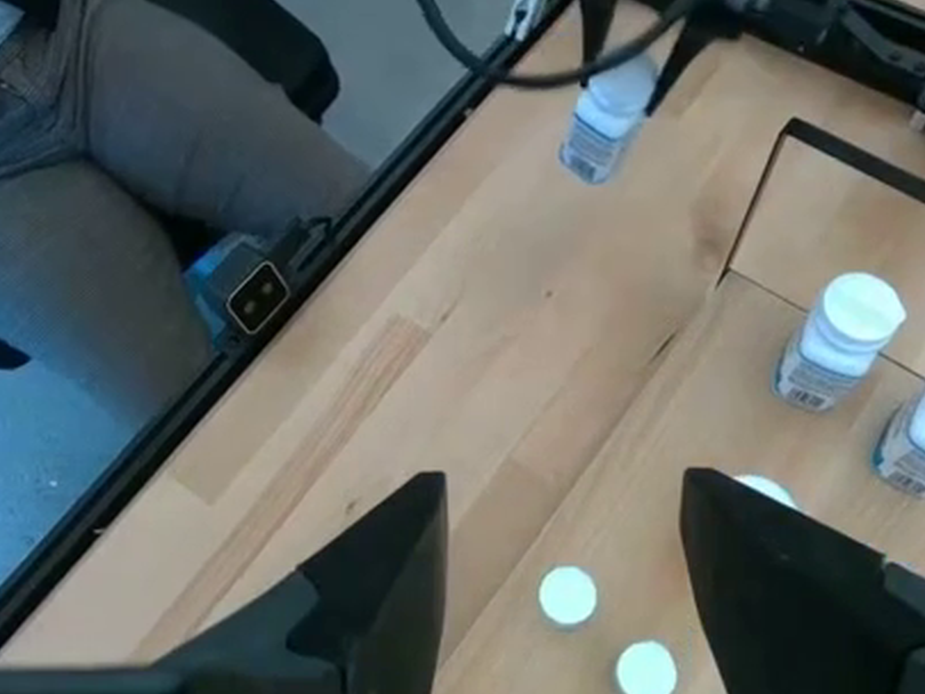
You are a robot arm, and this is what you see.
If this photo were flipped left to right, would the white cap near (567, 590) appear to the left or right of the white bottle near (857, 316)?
right

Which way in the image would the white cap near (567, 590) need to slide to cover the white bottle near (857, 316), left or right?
right

